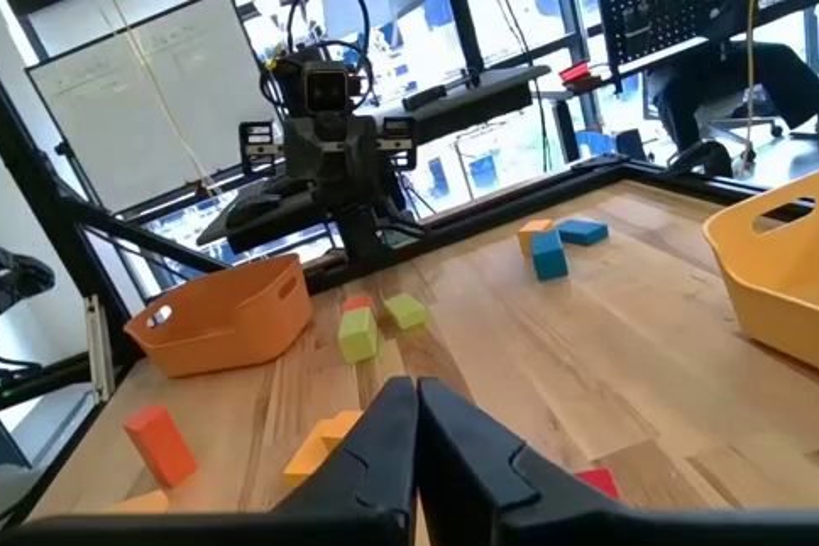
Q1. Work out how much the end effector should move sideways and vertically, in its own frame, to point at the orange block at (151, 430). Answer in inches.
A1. left: 7.2 in, then down: 7.4 in

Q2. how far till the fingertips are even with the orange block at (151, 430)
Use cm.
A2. 27.5 cm

